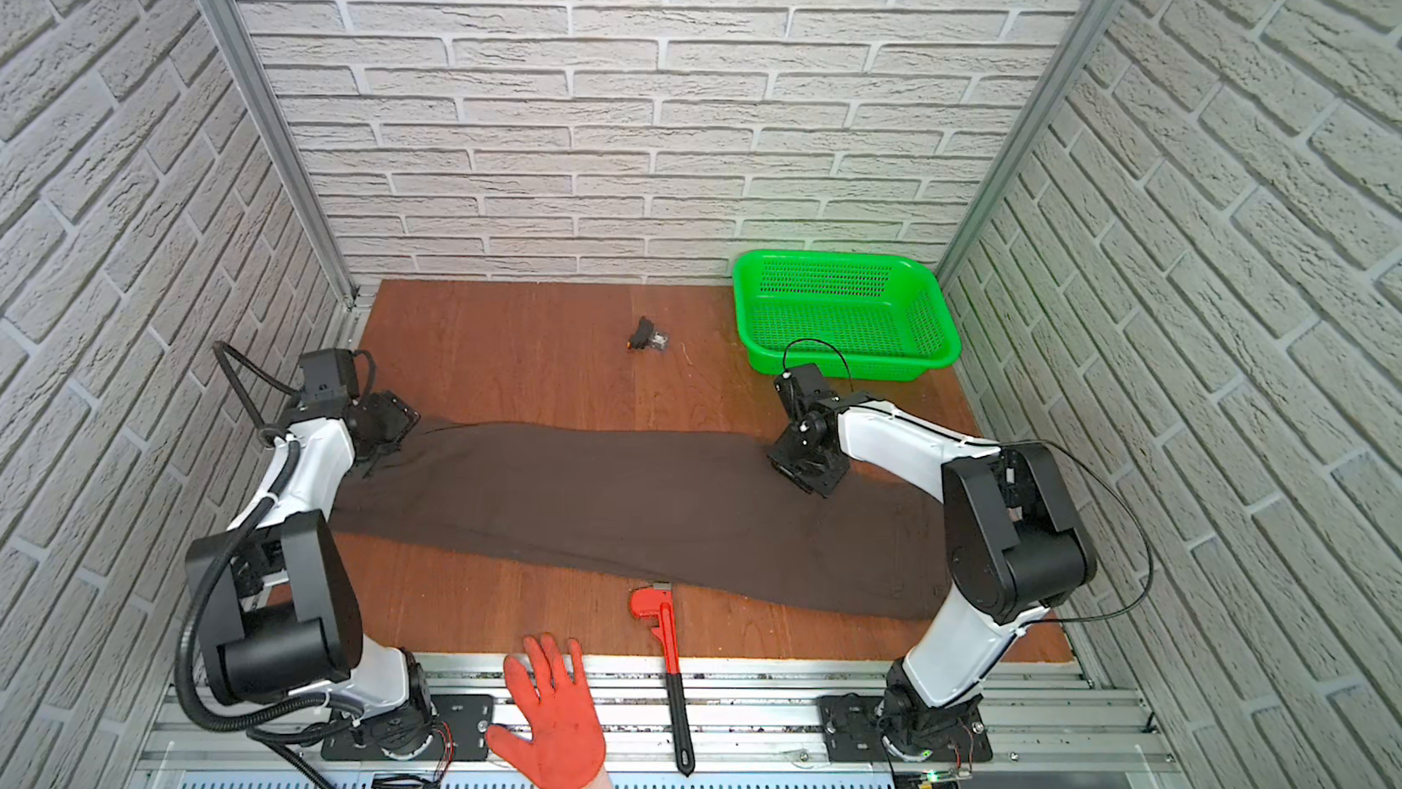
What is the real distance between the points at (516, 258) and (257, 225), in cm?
44.6
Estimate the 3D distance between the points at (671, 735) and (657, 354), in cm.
61.4
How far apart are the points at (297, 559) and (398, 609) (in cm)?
45.7
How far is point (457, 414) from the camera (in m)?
1.060
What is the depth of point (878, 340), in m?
1.178
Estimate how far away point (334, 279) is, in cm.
123.0
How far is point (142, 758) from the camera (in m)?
0.736
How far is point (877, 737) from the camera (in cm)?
74.5
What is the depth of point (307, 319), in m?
1.134
